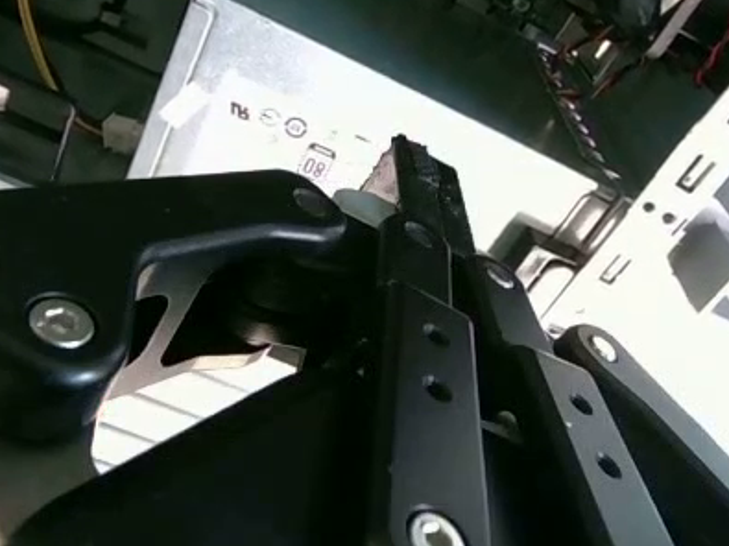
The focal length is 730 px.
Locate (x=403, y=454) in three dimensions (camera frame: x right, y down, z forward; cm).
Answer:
(0.4, 1.8, 7.3)

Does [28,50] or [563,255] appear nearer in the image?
[563,255]

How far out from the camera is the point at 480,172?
0.22 meters

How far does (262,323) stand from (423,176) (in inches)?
2.11

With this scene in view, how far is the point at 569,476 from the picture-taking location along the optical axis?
83 millimetres

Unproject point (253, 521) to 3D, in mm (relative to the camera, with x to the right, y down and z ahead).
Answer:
(-10, 23, 69)

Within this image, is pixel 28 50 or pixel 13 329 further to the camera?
pixel 28 50

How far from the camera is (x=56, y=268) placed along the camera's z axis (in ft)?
0.27

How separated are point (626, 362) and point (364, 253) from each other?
4.6cm

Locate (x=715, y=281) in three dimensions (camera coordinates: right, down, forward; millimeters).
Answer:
(186, 4, 388)

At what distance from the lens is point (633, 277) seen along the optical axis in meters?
0.23

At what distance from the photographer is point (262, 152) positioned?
0.22 metres

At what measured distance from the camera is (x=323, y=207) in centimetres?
11.6

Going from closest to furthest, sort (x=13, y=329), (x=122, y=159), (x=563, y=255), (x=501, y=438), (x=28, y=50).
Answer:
(x=13, y=329), (x=501, y=438), (x=563, y=255), (x=122, y=159), (x=28, y=50)

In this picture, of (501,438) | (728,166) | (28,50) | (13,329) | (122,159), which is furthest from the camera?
(28,50)

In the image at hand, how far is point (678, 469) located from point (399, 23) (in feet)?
0.66

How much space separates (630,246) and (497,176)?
0.148 feet

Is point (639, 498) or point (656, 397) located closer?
point (639, 498)

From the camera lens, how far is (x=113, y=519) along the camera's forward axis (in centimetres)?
6.3

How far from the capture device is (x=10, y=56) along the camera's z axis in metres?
0.30

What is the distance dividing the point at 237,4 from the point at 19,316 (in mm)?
145

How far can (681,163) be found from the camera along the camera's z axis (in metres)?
0.20

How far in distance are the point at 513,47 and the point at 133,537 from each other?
0.30m
